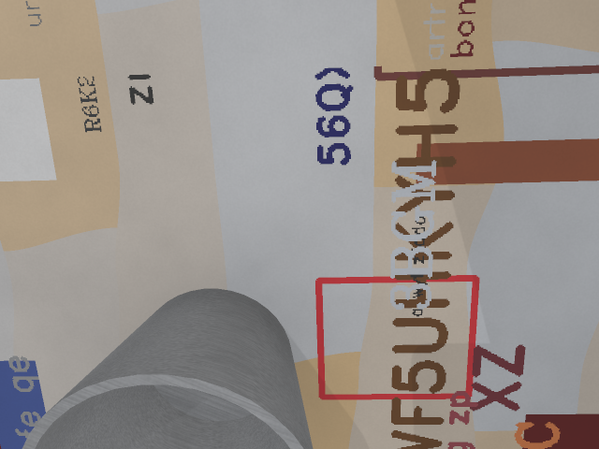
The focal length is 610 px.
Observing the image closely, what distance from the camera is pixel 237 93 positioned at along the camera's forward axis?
7.97 inches

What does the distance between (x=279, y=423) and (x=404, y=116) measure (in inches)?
4.17

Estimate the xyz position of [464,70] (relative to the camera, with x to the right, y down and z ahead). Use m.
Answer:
(0.053, -0.049, 0.197)

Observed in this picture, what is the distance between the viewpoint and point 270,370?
178mm

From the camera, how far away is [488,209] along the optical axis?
8.35 inches

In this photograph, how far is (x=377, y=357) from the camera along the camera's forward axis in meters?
0.233

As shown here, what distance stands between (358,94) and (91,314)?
0.128 metres

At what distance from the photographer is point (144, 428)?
22.3cm

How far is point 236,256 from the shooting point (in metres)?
0.222

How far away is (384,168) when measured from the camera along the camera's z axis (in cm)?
20.9

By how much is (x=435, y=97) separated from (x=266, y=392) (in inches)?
4.24

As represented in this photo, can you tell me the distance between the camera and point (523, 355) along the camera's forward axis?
0.230 metres

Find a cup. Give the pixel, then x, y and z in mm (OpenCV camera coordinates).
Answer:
(193, 355), at (-28, 35, 164)

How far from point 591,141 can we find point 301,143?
0.095 m

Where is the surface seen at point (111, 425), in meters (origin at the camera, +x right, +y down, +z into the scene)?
(-0.064, 0.068, 0.208)
